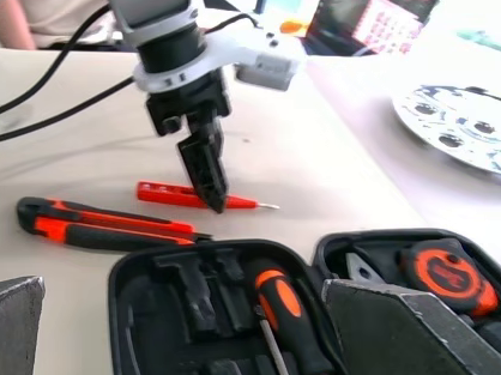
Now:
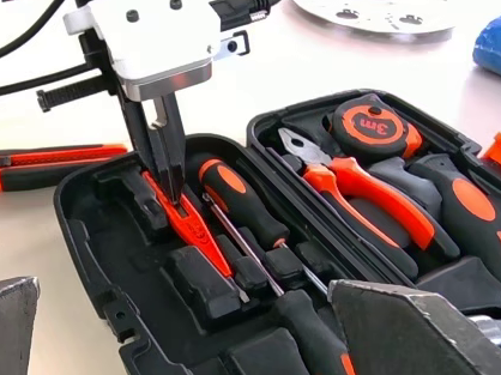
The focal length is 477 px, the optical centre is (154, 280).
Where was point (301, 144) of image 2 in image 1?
[367, 275]
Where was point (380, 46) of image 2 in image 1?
[476, 182]
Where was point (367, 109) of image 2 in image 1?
[445, 255]
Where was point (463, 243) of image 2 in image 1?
out of view
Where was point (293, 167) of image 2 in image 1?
hidden
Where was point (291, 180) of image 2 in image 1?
hidden
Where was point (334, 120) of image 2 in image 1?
[408, 258]
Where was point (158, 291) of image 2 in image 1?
out of view
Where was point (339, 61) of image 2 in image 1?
[430, 188]
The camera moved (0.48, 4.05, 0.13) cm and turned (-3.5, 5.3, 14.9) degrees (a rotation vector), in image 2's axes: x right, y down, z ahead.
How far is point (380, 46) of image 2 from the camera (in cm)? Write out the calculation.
Match in image 1: (476, 182)
Lens distortion: small
With the camera's turn undone = (476, 182) rotated by (3.5, -5.3, -14.9) degrees = (384, 86)
Disparity in y = 86 - 46 = 40 px
Pixels from centre = 86 - 280 = -194 px
Depth = (focal length × move down - pixels from centre × move ahead) / disparity = (477 × 4.05 - (-194) × 0.13) / 40 = (1931.85 - (-25.22)) / 40 = 1957.07 / 40 = 48.9 cm
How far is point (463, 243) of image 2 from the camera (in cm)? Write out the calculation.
Match in image 1: out of view, so can't triangulate
Depth by eye ≈ 28.1 cm
